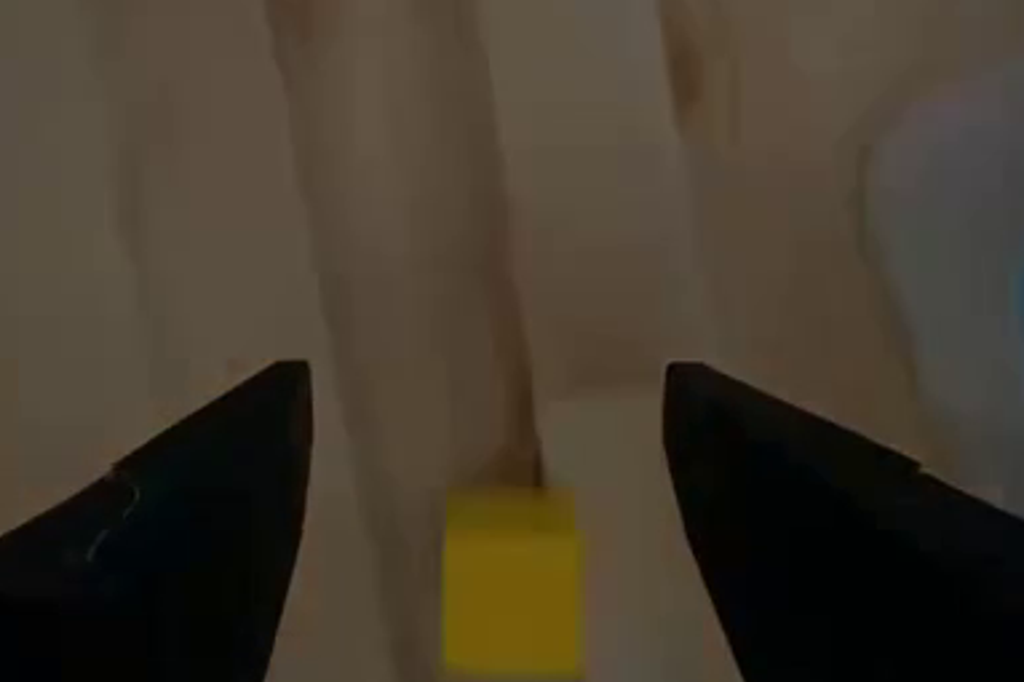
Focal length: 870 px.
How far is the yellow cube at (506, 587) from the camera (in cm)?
18.4
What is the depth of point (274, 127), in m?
0.213
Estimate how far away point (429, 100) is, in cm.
21.0
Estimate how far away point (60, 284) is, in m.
0.217
